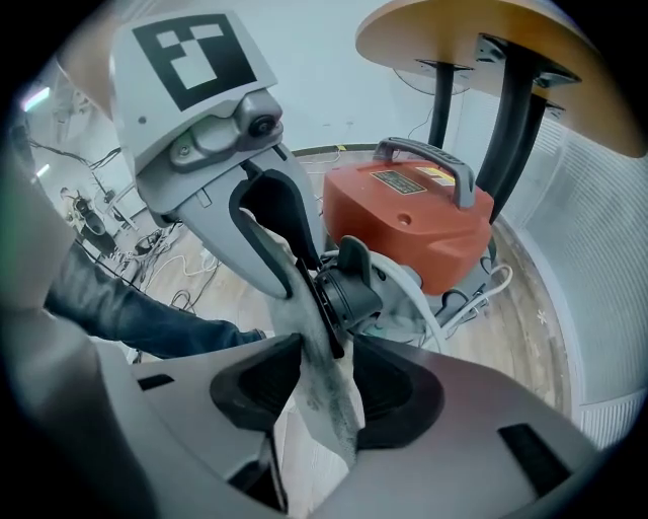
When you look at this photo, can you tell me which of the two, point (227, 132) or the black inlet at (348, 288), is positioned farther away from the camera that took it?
It would be the black inlet at (348, 288).
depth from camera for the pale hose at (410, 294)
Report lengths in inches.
It's roughly 4.3 in from the lens.
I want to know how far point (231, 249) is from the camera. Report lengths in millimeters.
I'd estimate 86 mm.
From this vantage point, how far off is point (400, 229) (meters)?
Estimated at 0.108 m.
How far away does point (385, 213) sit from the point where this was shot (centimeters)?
Its depth is about 11.8 cm.
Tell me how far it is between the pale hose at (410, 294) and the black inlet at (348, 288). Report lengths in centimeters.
approx 5.0 cm
